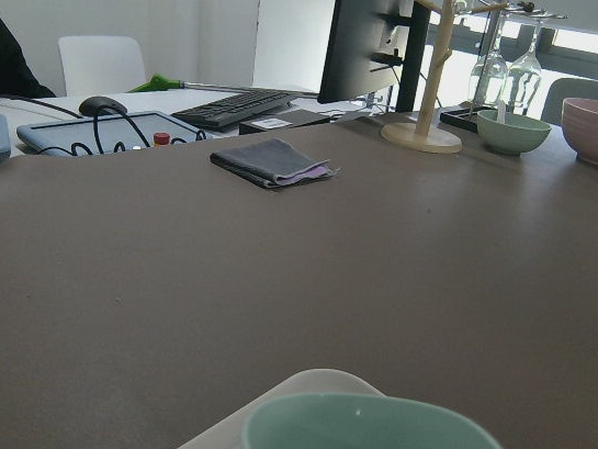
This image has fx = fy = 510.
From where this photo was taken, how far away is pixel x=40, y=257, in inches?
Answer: ~17.0 inches.
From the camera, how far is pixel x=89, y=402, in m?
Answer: ~0.298 meters.
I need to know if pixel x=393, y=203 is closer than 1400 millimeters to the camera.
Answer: Yes.
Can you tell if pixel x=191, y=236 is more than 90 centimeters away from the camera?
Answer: No.
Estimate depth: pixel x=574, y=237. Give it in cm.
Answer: ~60.1 centimeters.
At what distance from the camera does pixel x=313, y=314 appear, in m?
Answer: ~0.401 meters.
